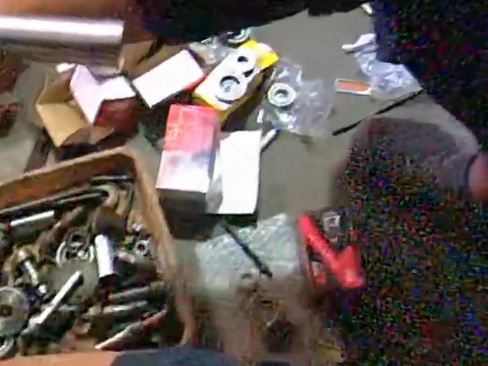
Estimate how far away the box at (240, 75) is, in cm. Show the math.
Edge pixels: (265, 43), (209, 107)
Physical size ~ 12.2 cm
Apparent size = sqrt((265 - 209)**2 + (107 - 43)**2) = 85 px
Focal length ~ 570 px
Depth = focal length * physical size / apparent size = 570 * 12.2 / 85 = 81.8 cm
